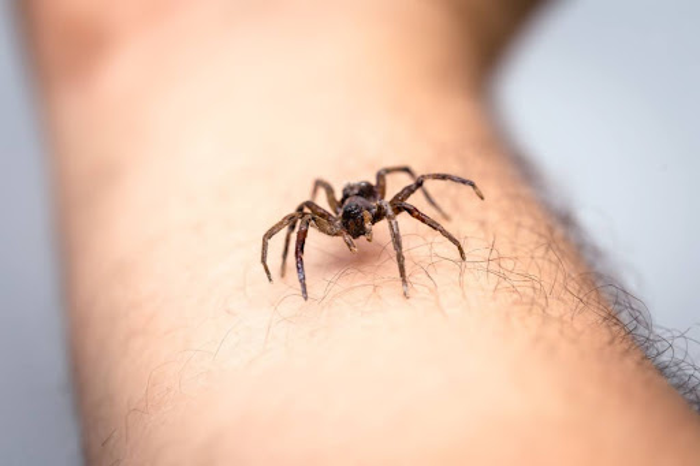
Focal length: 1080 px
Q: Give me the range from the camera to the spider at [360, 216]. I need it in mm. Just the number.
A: 137
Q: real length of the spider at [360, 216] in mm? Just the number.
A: 28
